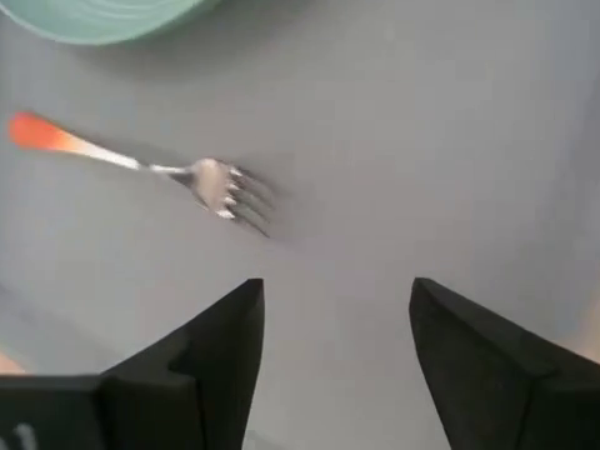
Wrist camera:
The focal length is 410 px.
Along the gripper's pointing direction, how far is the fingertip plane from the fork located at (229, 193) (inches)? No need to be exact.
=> Estimated 4 inches.
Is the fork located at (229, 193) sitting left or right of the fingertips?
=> Left for the fork located at (229, 193).
